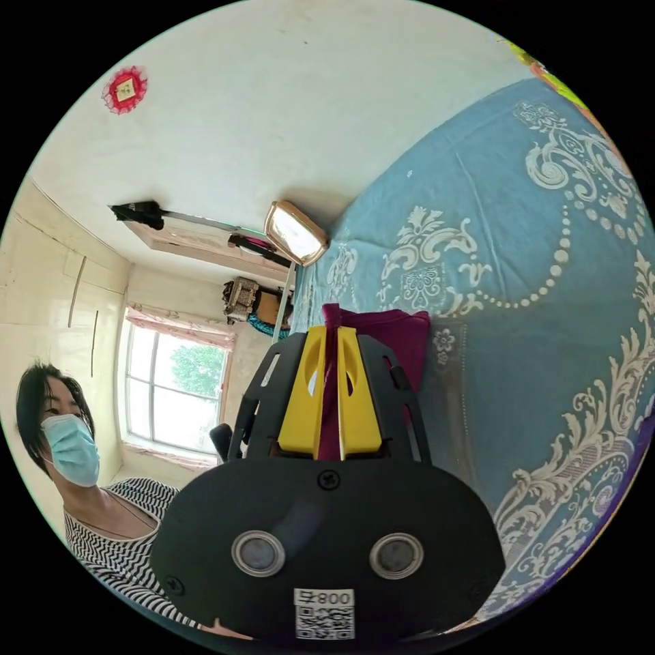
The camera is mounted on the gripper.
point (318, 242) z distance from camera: 114.1 cm
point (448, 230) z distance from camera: 36.4 cm
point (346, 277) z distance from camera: 83.6 cm
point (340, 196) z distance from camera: 91.5 cm
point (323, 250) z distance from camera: 117.6 cm
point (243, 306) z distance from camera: 292.5 cm
